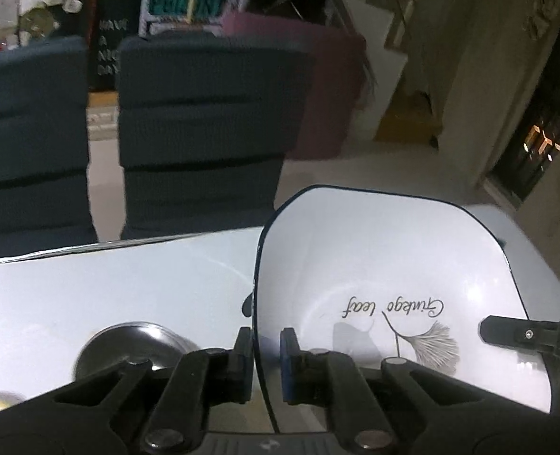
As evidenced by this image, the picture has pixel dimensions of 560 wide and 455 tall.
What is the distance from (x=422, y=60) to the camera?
2246 mm

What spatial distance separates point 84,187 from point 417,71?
2473mm

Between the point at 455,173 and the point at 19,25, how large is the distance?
2.965m

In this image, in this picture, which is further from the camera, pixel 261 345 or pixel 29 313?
pixel 29 313

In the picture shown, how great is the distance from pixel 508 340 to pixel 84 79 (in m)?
0.641

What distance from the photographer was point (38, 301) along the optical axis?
0.808ft

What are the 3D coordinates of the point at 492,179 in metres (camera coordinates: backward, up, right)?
(-2.375, 0.394, 1.641)

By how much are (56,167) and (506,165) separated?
2739 mm

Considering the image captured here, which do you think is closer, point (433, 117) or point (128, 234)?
point (128, 234)

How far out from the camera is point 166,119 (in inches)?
23.79

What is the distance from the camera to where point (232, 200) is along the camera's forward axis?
32.42 inches

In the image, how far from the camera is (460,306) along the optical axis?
218mm

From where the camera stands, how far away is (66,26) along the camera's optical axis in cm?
122.3

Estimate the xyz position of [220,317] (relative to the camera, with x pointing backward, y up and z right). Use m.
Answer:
(-0.289, -0.075, -0.050)

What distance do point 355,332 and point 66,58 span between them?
565mm

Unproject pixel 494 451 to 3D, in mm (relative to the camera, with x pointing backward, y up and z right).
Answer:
(-47, -40, 40)

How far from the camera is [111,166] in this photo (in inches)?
63.27

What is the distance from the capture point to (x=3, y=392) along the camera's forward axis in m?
0.182

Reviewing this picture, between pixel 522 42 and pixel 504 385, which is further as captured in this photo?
pixel 522 42

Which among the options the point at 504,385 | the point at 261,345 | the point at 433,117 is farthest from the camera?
the point at 433,117

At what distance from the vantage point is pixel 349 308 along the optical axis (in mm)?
203

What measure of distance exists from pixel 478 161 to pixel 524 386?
8.604ft

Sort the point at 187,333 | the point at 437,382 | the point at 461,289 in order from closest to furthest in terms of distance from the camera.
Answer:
the point at 437,382, the point at 461,289, the point at 187,333
